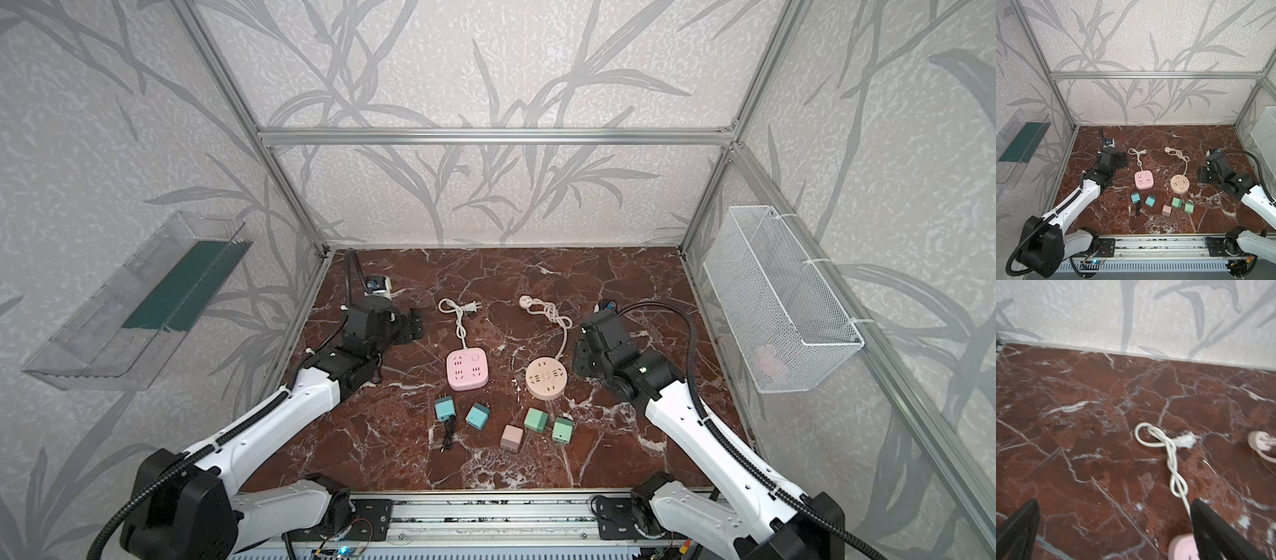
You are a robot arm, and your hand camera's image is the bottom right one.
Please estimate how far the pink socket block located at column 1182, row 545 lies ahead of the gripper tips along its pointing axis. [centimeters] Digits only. 5.5
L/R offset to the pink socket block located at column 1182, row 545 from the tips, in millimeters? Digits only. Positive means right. +91
